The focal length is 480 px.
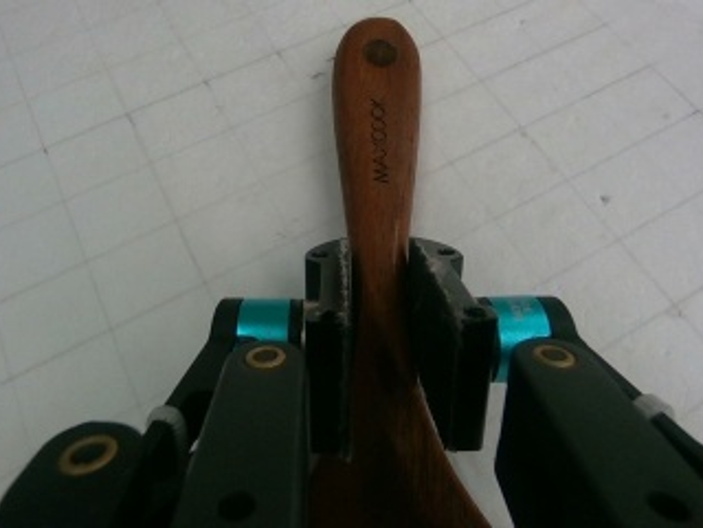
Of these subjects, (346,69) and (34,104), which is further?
(34,104)

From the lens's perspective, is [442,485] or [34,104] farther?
[34,104]

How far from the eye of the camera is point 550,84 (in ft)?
0.461

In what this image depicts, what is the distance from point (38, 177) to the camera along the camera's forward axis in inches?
4.89

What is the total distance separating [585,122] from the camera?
0.444 feet

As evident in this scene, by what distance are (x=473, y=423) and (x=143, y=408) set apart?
0.229 feet

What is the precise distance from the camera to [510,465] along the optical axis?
0.069 m

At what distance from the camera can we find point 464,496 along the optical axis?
0.269 ft

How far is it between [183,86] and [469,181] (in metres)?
0.086

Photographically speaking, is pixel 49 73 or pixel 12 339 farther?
pixel 49 73

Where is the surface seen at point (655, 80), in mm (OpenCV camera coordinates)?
(88, -53, 142)

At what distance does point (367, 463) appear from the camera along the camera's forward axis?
0.082 meters

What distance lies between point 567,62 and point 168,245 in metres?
0.126

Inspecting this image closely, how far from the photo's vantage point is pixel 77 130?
0.428ft

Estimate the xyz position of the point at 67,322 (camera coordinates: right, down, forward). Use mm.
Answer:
(-67, 14, 109)

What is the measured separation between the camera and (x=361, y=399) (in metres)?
0.085

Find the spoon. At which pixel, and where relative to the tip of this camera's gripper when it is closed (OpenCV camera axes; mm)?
(374, 133), offset (1, -34, -11)

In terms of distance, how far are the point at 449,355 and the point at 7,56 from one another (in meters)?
0.158
